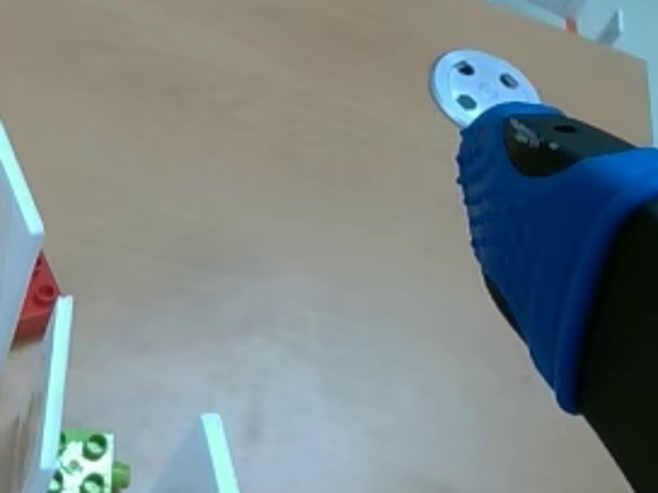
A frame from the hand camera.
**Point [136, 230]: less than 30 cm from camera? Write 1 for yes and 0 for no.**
0

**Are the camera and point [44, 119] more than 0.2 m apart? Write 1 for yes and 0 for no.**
1

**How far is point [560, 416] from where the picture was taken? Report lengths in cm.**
~50.9 cm.

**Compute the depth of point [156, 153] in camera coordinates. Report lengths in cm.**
~51.2 cm.

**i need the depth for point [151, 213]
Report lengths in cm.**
~49.0 cm.

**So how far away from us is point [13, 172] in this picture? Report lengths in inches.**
~13.3 in.

